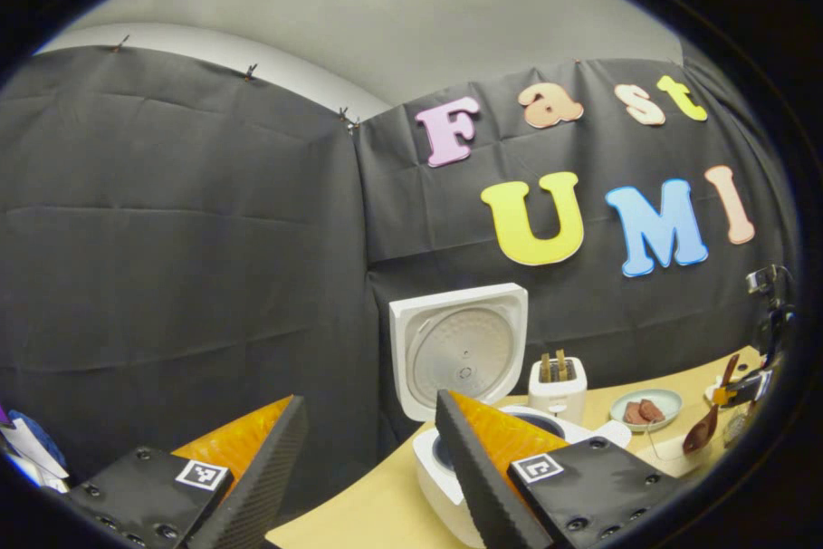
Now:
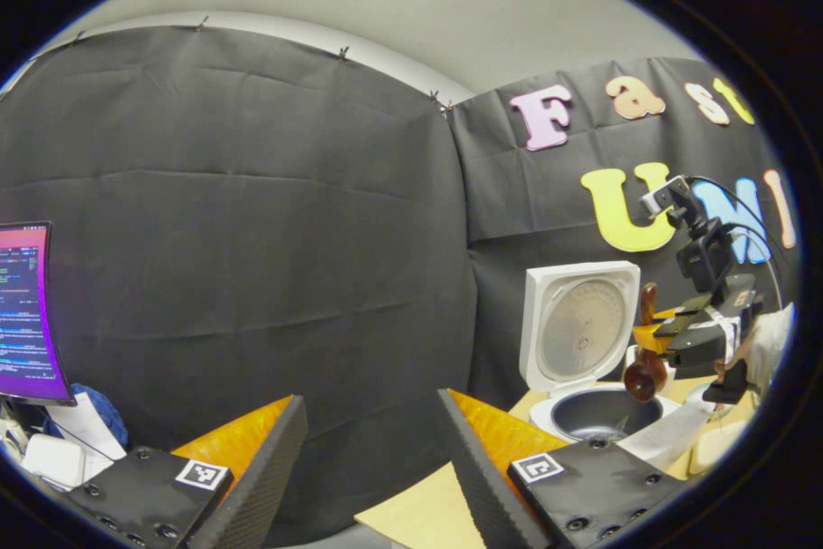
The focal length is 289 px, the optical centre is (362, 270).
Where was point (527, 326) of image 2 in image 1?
[395, 361]
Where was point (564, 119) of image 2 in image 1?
[469, 132]
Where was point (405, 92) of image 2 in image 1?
[311, 111]
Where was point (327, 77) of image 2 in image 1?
[228, 98]
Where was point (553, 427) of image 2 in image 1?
[432, 461]
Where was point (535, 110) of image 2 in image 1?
[440, 124]
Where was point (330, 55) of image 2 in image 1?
[236, 74]
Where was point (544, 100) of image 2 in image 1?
[451, 113]
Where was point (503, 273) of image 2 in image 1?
[400, 294]
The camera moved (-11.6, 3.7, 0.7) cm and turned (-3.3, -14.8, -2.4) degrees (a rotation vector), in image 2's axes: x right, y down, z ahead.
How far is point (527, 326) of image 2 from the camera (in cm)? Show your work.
Same point in image 1: (395, 361)
Lens distortion: too large to triangulate
Estimated depth ≈ 42.4 cm
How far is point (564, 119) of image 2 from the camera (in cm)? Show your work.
Same point in image 1: (469, 132)
Lens distortion: too large to triangulate
Estimated depth ≈ 78.6 cm
